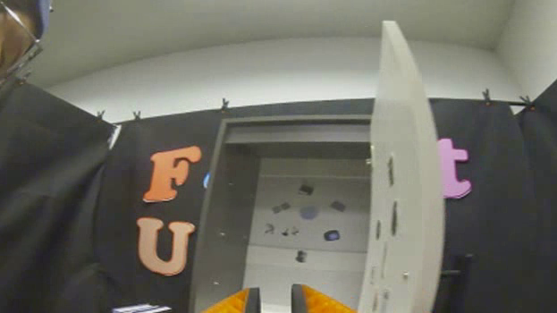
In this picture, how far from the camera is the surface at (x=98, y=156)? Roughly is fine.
136 cm
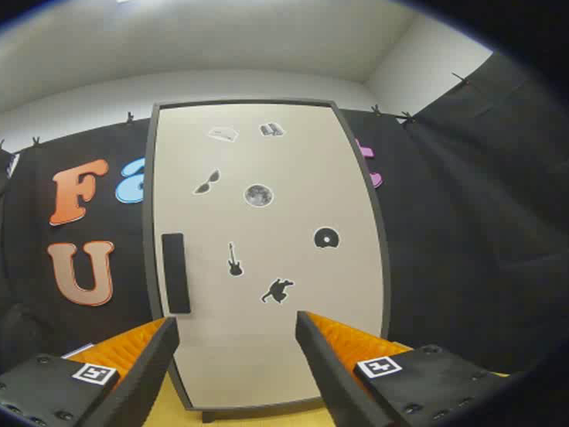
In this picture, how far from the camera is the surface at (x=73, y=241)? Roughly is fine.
67 cm
